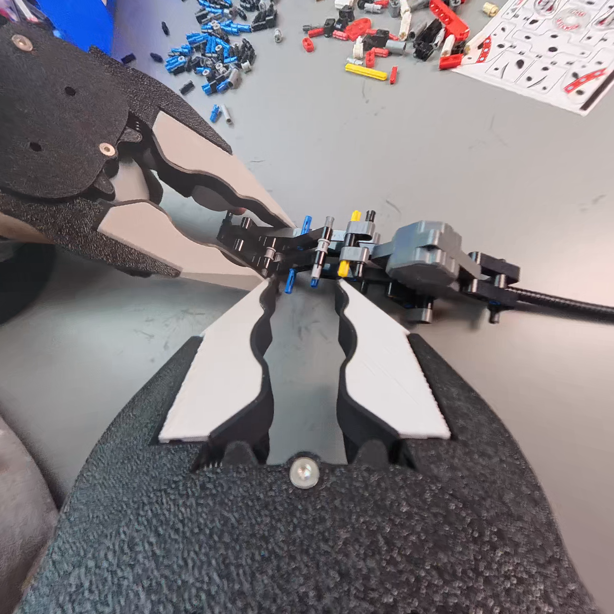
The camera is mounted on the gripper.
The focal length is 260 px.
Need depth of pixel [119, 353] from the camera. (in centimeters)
20.1 centimeters

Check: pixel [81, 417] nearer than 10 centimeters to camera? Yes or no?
no

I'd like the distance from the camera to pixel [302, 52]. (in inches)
9.9 inches

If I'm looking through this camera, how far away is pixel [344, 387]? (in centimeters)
7.5 centimeters

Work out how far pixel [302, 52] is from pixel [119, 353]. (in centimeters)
32.2 centimeters

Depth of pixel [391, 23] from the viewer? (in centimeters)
23.7 centimeters

